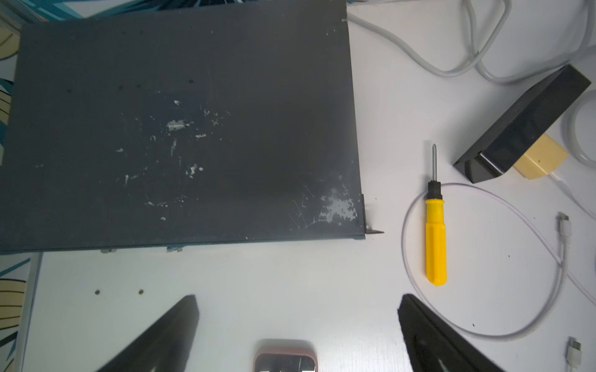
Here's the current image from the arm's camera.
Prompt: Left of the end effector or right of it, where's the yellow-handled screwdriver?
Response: right

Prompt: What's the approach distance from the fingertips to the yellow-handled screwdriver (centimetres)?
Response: 14.1 cm

